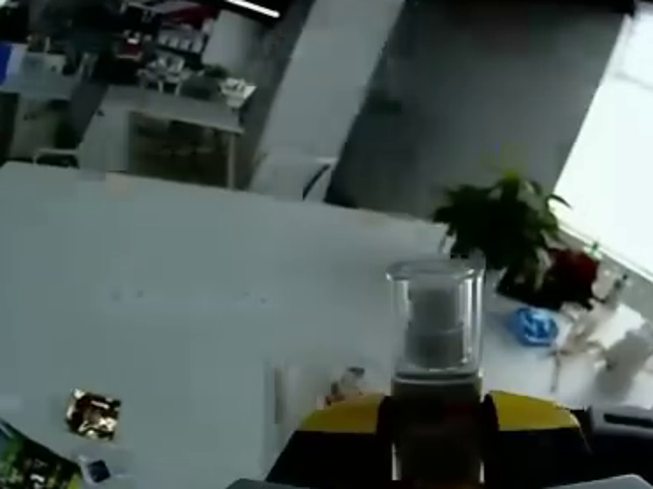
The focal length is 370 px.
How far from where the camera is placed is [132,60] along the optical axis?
13.121 feet

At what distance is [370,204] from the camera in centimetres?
340.9

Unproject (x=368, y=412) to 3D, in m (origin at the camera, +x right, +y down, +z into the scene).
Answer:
(0.010, 0.048, 0.098)

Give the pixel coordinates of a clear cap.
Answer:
[435, 306]

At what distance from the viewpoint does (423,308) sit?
0.091 metres

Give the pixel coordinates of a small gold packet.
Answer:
[90, 412]

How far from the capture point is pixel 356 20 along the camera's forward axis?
245.3 centimetres

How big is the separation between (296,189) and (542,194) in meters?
0.925

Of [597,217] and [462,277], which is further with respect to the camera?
[597,217]

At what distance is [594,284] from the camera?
4.087 feet

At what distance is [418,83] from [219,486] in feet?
10.843

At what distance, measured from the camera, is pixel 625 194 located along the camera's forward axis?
5.418ft

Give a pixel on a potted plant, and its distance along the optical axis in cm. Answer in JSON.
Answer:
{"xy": [502, 222], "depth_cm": 87.6}

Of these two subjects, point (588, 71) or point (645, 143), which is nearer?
point (645, 143)

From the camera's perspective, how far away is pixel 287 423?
0.292 m

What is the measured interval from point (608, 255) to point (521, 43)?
5.588ft

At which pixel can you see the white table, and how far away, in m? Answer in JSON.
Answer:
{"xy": [141, 280], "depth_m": 0.594}

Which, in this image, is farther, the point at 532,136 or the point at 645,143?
the point at 532,136

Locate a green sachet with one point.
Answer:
[14,468]

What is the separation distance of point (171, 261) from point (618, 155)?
2335 millimetres

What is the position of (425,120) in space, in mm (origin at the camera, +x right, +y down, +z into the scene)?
(797, -1048, 2931)

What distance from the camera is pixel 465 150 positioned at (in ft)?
8.536
